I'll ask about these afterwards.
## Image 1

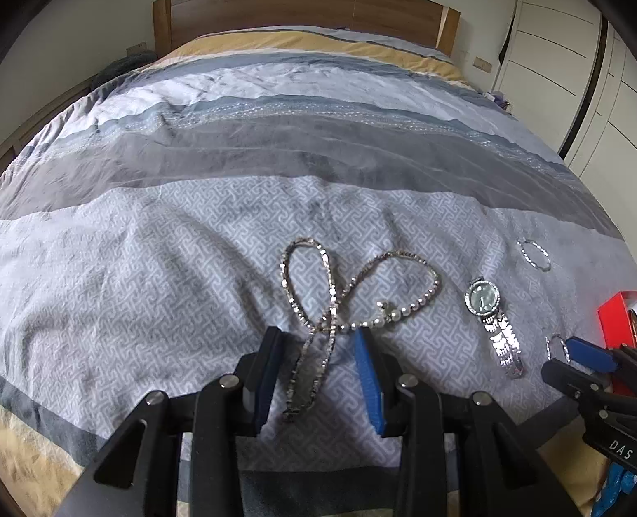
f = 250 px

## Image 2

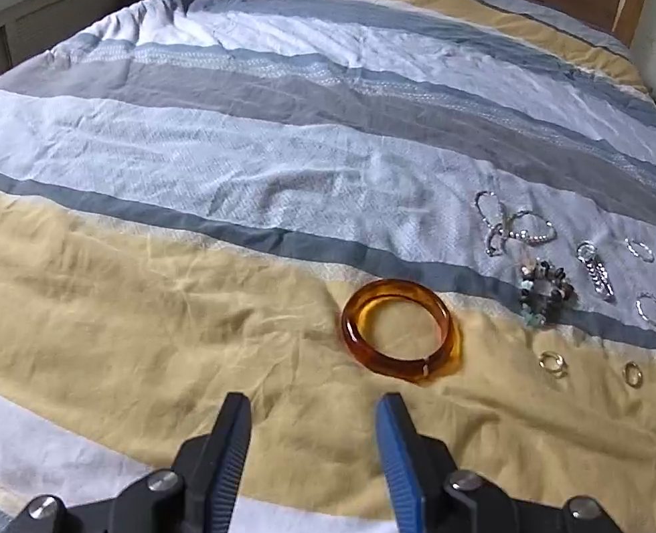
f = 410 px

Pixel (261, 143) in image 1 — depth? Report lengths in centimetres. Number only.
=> 21.8
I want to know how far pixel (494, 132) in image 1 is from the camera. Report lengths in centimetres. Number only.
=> 38.5
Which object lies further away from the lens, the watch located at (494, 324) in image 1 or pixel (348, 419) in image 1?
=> watch located at (494, 324) in image 1
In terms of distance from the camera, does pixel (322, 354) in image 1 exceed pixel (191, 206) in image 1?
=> No
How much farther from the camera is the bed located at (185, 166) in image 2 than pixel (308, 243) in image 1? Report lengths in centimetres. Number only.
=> 21.9
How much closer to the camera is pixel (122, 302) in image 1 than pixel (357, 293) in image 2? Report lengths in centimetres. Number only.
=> 16.9
